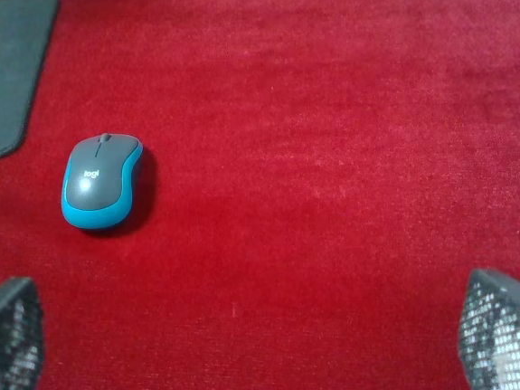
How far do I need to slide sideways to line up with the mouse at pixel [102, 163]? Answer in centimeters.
Roughly 10.2 cm left for the mouse at pixel [102, 163].
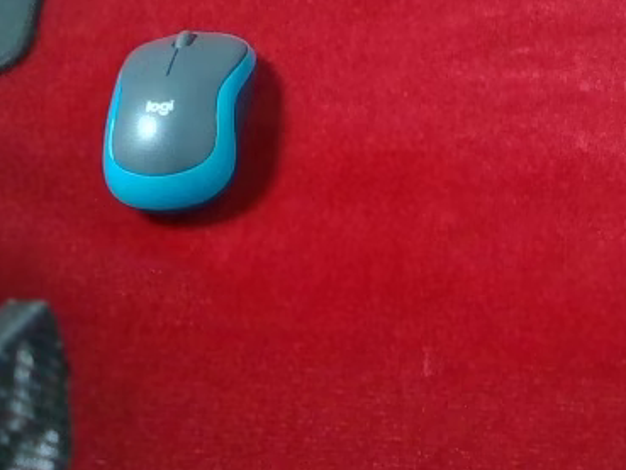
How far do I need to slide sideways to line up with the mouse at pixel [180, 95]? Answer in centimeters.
Roughly 10.1 cm left for the mouse at pixel [180, 95].
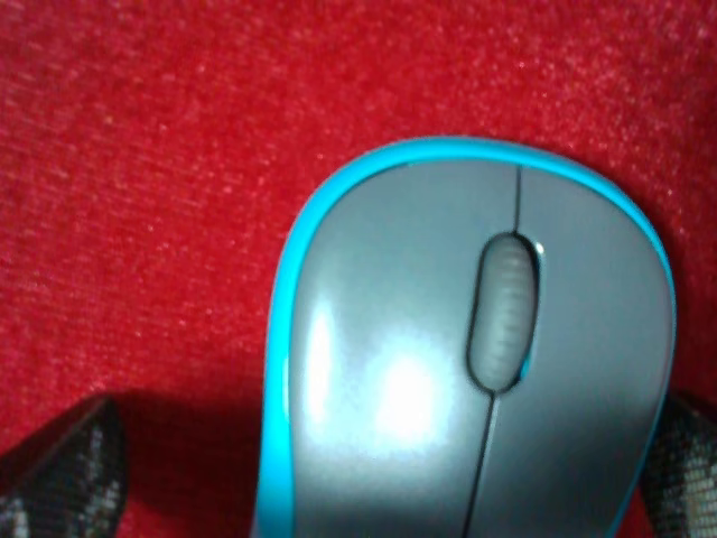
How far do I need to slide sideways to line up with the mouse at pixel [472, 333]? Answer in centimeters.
Roughly 1.1 cm right for the mouse at pixel [472, 333].
